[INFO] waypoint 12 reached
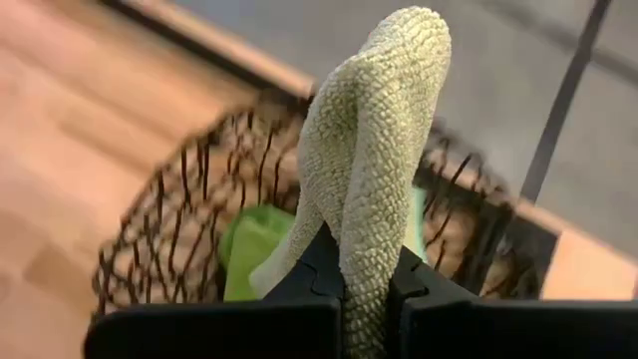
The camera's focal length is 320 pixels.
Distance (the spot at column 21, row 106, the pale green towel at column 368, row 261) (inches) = 17.1
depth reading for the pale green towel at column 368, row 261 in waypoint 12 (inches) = 2.8
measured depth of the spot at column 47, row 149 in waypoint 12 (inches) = 13.0
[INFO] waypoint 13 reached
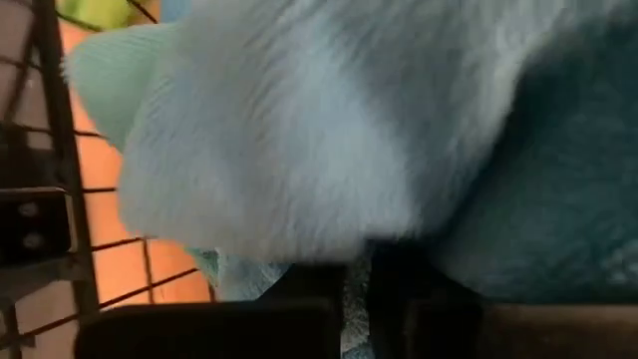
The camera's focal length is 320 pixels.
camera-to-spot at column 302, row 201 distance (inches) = 3.2
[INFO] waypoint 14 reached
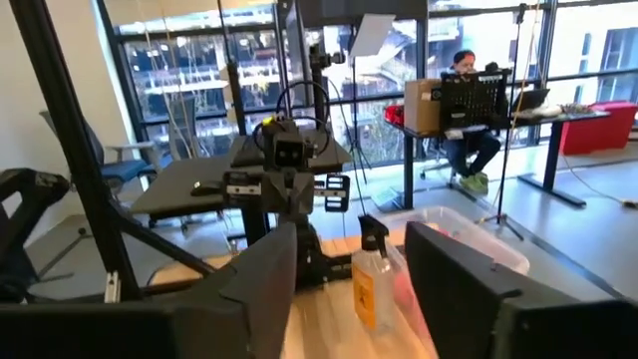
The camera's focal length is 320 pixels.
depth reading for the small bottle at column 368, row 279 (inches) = 21.8
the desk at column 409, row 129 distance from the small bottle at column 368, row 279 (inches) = 82.5
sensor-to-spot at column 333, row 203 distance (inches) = 19.4
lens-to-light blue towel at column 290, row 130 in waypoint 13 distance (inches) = 3.1
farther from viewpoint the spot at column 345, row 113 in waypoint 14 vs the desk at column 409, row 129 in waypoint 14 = spot at column 345, row 113 in waypoint 14
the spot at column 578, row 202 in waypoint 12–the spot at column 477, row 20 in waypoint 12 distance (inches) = 36.3
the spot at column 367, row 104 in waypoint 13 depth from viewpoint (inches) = 3.1
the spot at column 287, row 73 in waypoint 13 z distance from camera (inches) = 3.0
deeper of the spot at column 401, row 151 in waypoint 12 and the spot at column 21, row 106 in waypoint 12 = spot at column 21, row 106 in waypoint 12
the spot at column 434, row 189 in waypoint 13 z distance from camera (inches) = 3.1
